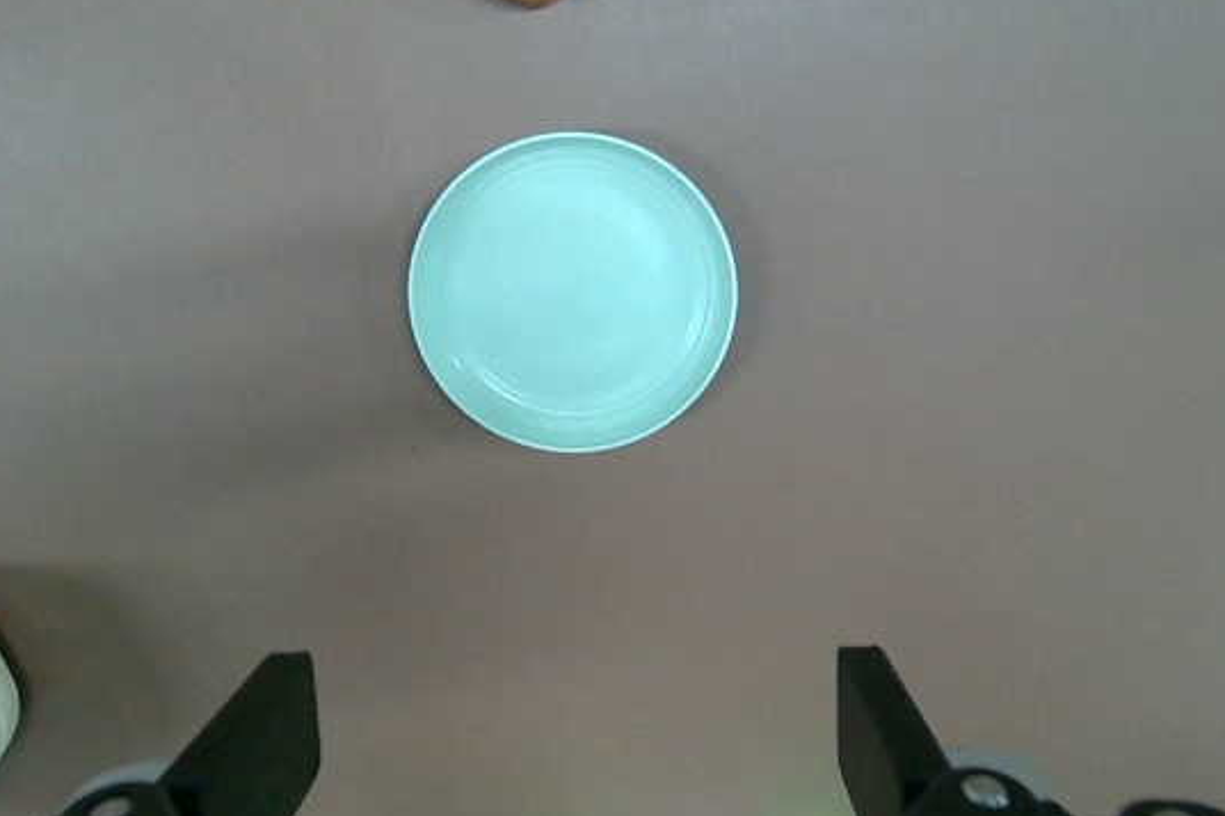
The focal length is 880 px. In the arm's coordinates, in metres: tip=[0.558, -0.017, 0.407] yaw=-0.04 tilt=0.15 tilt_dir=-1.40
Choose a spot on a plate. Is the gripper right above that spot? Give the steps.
Plate: at (572, 277)
Going straight down, the gripper lands at: (606, 246)
Gap right in the image ≈ -0.020 m
Gap up in the image ≈ -0.019 m
Image right, in the arm's axes = (cos(yaw), sin(yaw)) = (cos(-0.04), sin(-0.04)) = (0.999, -0.040)
Image up, in the arm's axes = (-sin(yaw), cos(yaw)) = (0.040, 0.999)
Move = gap right × image right + gap up × image up = -0.020 × (0.999, -0.040) + (-0.019) × (0.040, 0.999) = (-0.021, -0.018) m
Target = tip + move = (0.558, -0.017) + (-0.021, -0.018) = (0.537, -0.035) m
Distance to move = √((-0.021)² + (-0.018)²) = 0.028 m
Lined up (within 0.02 m)? 0.028 ≥ 0.02, so no
